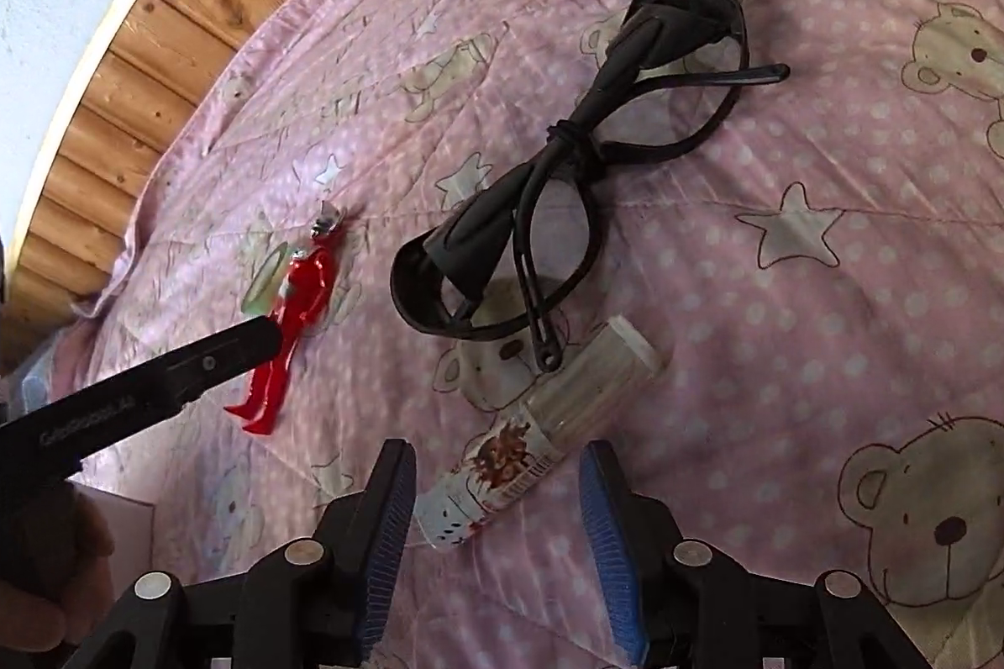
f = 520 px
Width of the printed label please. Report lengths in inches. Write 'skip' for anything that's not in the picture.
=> 0.7 inches
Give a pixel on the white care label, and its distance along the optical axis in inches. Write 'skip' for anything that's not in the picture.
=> skip
